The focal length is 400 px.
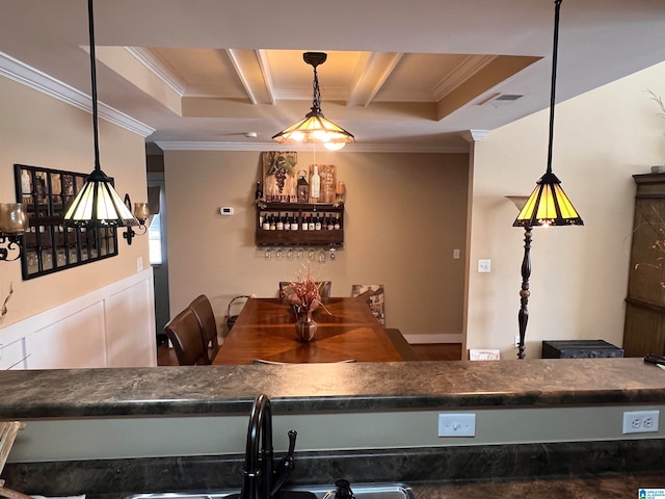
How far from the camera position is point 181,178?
4574 millimetres

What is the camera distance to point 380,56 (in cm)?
241

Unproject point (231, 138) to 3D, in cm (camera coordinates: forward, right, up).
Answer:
(427, -108, 118)

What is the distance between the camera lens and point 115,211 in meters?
1.31

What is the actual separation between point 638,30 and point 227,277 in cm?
415

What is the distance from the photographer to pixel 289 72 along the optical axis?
2.79 metres

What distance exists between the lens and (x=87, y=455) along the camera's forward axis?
42.2 inches

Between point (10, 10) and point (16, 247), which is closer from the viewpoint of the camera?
point (10, 10)

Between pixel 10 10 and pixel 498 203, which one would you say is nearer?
pixel 10 10

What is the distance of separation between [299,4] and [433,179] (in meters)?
3.61

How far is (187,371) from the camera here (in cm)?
125

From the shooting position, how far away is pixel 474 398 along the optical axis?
1110 millimetres

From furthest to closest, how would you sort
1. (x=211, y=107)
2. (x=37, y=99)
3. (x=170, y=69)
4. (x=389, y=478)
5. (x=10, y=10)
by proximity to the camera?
(x=211, y=107) → (x=170, y=69) → (x=37, y=99) → (x=10, y=10) → (x=389, y=478)

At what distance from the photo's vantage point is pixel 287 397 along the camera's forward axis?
3.54 feet

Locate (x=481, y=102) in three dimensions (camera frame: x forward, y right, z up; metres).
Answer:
(2.68, 1.00, 0.99)

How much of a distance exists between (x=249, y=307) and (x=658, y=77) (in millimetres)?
3974

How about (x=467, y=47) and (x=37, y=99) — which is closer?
(x=467, y=47)

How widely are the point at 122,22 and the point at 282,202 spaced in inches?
120

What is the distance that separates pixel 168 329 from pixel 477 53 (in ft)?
6.96

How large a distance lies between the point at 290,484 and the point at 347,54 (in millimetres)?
2351

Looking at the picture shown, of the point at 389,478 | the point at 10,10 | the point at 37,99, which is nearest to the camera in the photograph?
the point at 389,478

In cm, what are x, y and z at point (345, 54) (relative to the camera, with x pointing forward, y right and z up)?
(251, 8, 122)

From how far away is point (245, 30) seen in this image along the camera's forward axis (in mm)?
1662
